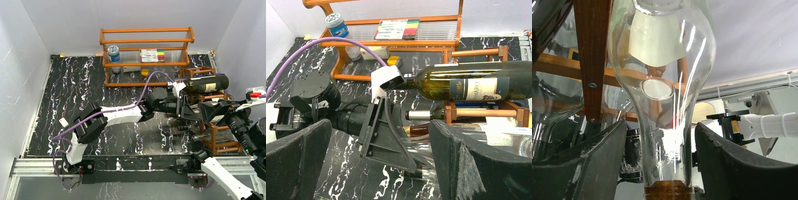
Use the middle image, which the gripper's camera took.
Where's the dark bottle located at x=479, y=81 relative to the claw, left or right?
right

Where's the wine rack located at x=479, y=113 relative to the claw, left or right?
right

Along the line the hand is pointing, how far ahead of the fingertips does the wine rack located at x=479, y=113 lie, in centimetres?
10.1

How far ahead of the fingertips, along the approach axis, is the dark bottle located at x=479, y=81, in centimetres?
15.4

